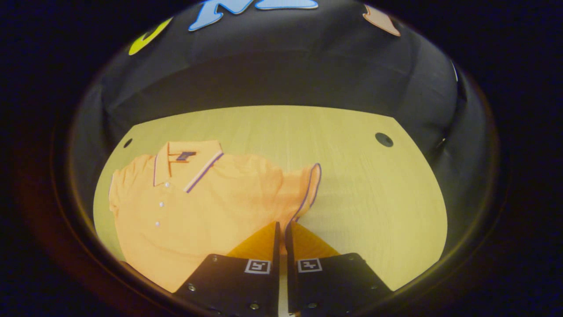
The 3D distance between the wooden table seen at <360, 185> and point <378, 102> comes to 32.6 centimeters.
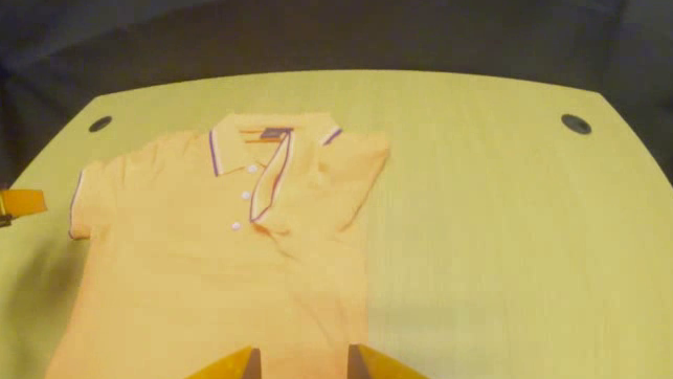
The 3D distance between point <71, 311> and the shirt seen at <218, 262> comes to 17.3 centimeters.
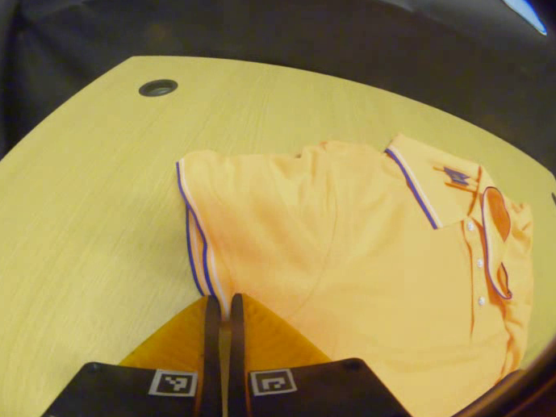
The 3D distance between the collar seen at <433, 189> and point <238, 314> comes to 24.9 centimeters.
